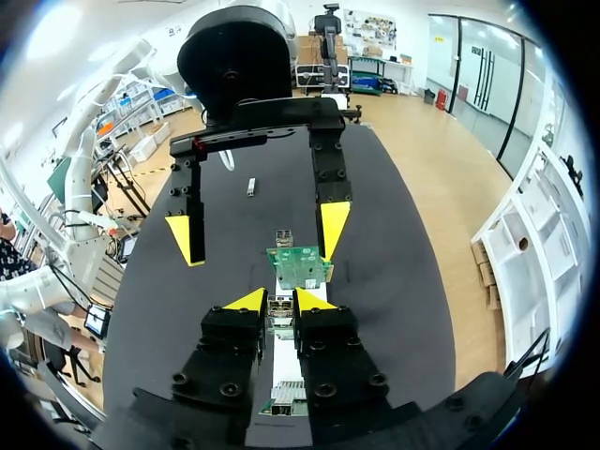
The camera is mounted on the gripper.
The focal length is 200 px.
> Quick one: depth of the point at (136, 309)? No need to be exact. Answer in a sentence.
The image puts the point at (136, 309) at a depth of 0.29 meters.
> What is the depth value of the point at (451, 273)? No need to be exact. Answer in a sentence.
The depth of the point at (451, 273) is 0.90 meters.
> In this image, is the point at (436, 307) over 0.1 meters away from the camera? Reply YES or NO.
YES
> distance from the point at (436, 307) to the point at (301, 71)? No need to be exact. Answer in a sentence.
Going straight from the point at (436, 307) to the point at (301, 71) covers 3.47 meters.
